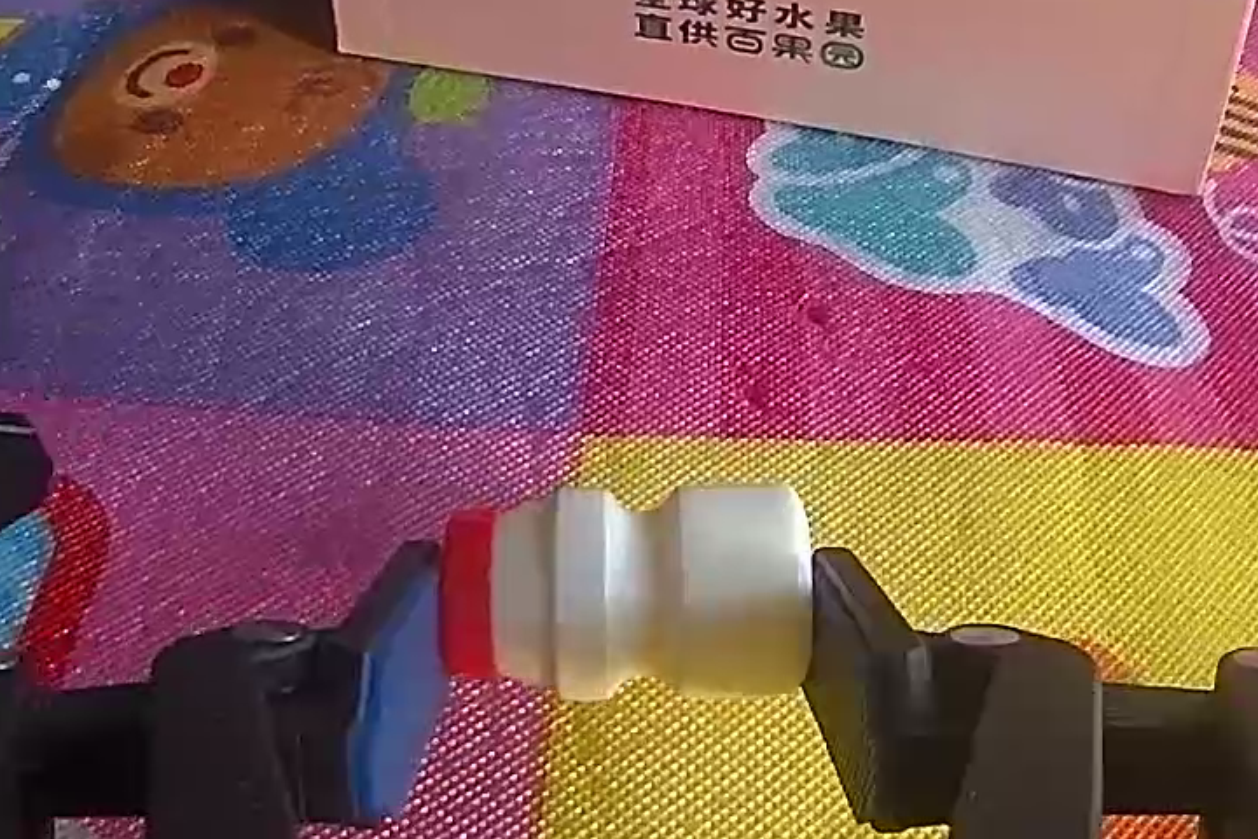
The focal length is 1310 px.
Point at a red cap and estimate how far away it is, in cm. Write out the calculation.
Location: (472, 533)
Edge pixels: (468, 511), (468, 677)
Span in pixels = 677 - 511 = 166 px
Actual span ≈ 1.7 cm
Distance = focal length · actual span / span in pixels = 1310 · 1.7 / 166 = 13.4 cm
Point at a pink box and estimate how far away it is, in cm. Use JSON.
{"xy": [1043, 13], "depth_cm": 24.5}
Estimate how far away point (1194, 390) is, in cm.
21.8
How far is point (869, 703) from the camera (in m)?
0.098
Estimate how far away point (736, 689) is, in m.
0.126
